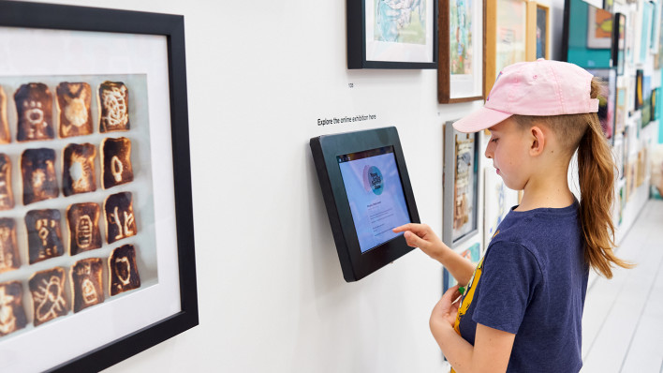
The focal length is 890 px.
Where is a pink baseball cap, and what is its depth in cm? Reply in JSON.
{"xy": [534, 94], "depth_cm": 157.0}
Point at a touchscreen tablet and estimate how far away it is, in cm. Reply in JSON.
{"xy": [365, 197], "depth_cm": 179.8}
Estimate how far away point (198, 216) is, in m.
1.442
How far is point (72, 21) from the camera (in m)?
1.215
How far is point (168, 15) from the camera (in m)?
1.329
